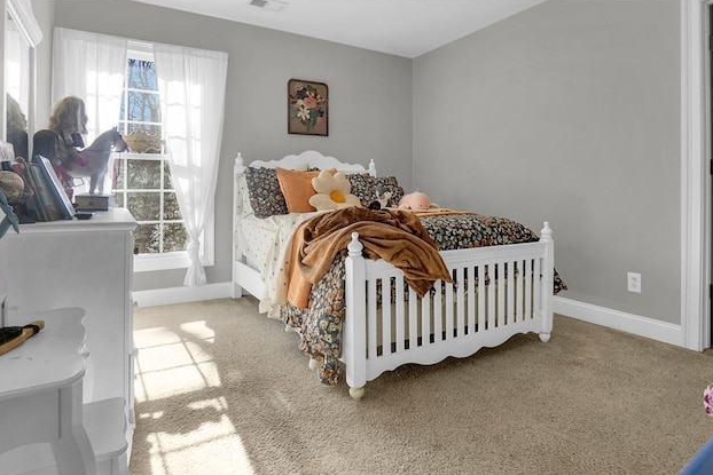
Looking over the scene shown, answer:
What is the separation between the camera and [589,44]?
3.03 metres

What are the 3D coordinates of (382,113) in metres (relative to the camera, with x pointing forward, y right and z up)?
(4.53, 0.27, 1.31)

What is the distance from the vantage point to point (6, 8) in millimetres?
1502

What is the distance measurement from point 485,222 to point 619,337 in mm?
1222

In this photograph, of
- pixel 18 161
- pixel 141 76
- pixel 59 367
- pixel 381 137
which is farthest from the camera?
pixel 381 137

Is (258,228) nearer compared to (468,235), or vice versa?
(468,235)

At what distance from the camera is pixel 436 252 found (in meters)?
2.06

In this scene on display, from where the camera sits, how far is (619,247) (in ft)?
9.55

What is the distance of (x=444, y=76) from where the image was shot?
427 cm

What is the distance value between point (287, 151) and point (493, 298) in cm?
242

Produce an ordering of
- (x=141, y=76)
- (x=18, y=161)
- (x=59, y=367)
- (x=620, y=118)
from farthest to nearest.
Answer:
(x=141, y=76)
(x=620, y=118)
(x=18, y=161)
(x=59, y=367)

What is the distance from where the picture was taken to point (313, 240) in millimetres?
2137

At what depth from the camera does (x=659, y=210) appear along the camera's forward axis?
8.84ft

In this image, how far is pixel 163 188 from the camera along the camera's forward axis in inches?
142

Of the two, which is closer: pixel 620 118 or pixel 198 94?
pixel 620 118

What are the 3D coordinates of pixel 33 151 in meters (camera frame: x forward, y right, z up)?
(1.72, -1.29, 0.34)

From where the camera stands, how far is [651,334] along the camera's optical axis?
273 centimetres

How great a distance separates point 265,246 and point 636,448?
229 cm

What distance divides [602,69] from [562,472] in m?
2.69

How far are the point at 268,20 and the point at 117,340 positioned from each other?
3.20m

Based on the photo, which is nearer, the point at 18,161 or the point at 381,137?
the point at 18,161

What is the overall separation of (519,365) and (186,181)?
2.80m

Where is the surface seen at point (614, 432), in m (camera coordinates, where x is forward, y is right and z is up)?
(1.63, 0.98, -0.74)
